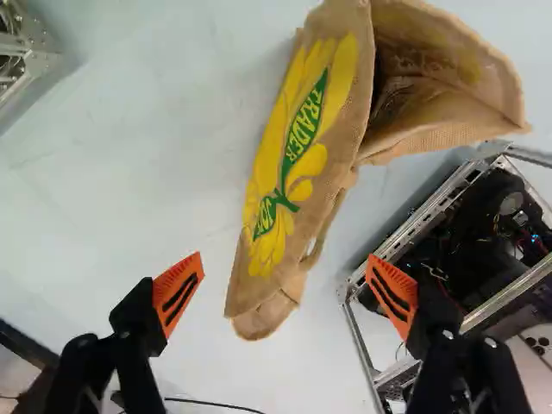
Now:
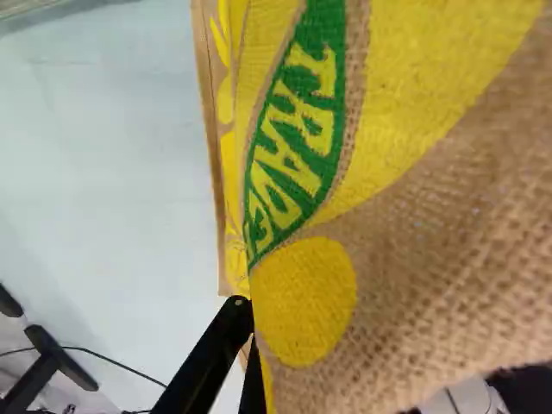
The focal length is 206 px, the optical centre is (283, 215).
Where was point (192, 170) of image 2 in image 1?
[192, 208]
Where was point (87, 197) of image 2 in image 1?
[113, 267]
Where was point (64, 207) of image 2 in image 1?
[98, 283]
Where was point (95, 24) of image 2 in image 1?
[49, 110]
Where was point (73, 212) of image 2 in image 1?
[107, 285]
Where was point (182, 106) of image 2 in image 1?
[157, 152]
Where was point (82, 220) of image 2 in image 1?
[117, 289]
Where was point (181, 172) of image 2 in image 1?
[183, 214]
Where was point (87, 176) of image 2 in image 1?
[105, 249]
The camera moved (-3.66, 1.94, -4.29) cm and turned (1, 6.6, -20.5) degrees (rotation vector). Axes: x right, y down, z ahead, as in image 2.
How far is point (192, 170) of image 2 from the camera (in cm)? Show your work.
In image 1: (192, 208)
Lens distortion: small
With the camera's turn undone = (192, 208) rotated by (-1, -6.6, 20.5) degrees = (171, 174)
Shift in x = 171 − 192 = -21 px
Pixels from centre = 171 − 283 = -112 px
Depth = (focal length × move right − pixels from centre × move ahead) ÷ shift = (206 × (-3.66) − (-112) × (-4.29)) ÷ (-21) = (-753.96 − 480.48) ÷ (-21) = -1234.44 ÷ (-21) = 58.8 cm
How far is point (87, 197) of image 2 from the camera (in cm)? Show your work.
In image 1: (113, 267)
Lens distortion: small
With the camera's turn undone = (113, 267) rotated by (-1, -6.6, 20.5) degrees = (59, 202)
Shift in x = 59 − 87 = -28 px
Pixels from centre = 59 − 283 = -224 px
Depth = (focal length × move right − pixels from centre × move ahead) ÷ shift = (206 × (-3.66) − (-224) × (-4.29)) ÷ (-28) = (-753.96 − 960.96) ÷ (-28) = -1714.92 ÷ (-28) = 61.2 cm
